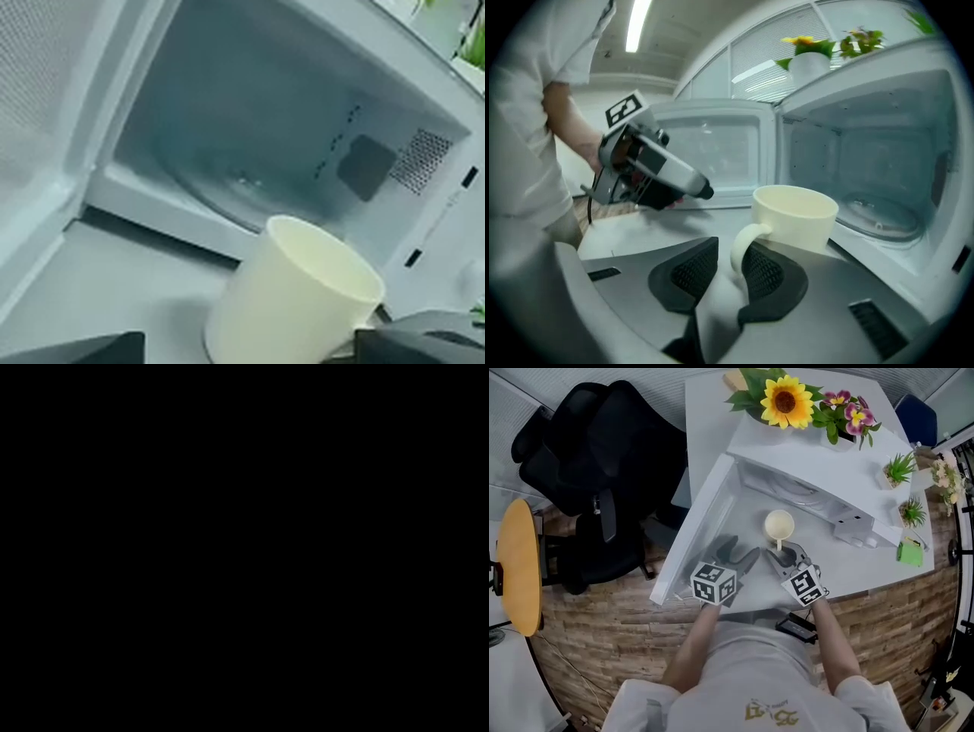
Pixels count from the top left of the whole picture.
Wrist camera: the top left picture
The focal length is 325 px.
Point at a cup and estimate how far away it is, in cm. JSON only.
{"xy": [293, 308], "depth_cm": 15.5}
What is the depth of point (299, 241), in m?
0.161
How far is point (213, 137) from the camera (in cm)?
48.5
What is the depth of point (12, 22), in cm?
7.7
